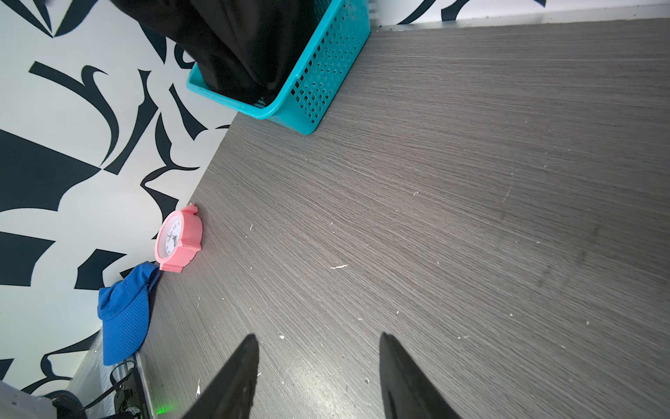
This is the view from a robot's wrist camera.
If this photo were flipped vertically, which side would the pink alarm clock be on, left or right?
1. left 2. right
-> 1
For the pink alarm clock to come late in a sideways sweep across the picture, which side should the sweep start on, left or right?
1. right 2. left
-> 1
